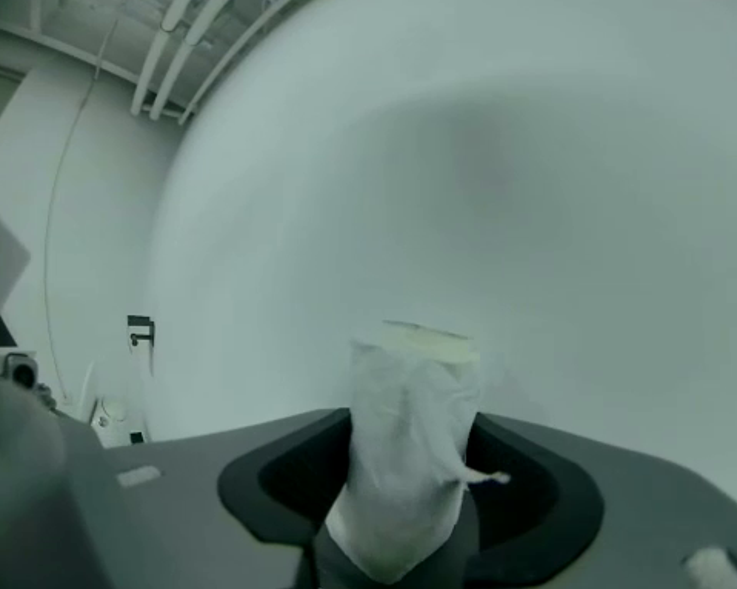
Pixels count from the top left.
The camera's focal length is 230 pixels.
range to the old roll @ x=406, y=440 ... 7.1 cm
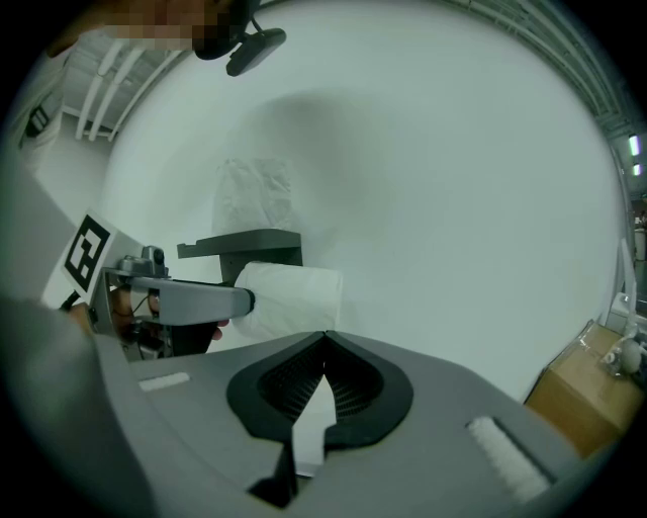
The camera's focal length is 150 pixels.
range to the surface at x=357, y=395 ... 6.4 cm
